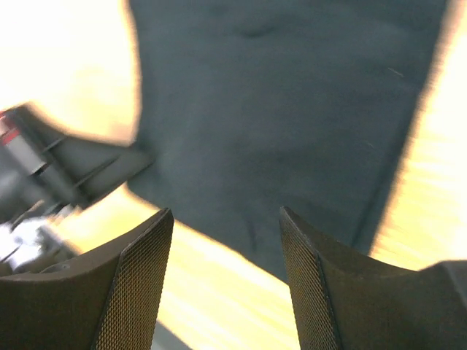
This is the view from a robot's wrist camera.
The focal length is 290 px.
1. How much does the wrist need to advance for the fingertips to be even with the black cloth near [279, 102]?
Approximately 9.1 centimetres
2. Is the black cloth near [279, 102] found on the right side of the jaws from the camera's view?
Yes
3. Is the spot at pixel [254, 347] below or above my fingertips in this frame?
Below
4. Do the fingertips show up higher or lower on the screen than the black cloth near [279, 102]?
Lower
